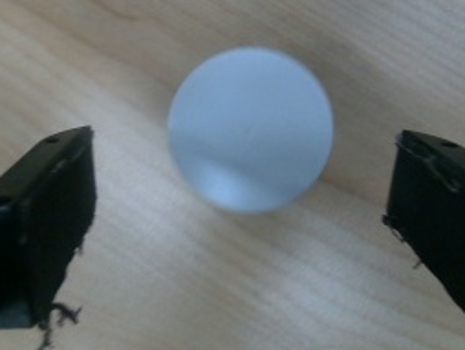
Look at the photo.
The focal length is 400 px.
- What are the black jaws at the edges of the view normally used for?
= Gripping and holding objects.
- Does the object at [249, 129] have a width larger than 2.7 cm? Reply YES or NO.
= YES
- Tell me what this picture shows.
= A plain, pale round object sits on a light wood-grain surface, with a black gripper finger on either side of it.
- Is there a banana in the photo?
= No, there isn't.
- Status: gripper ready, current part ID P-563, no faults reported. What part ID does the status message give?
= The part ID is P-563.
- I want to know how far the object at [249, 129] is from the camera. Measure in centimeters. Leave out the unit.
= 9.6
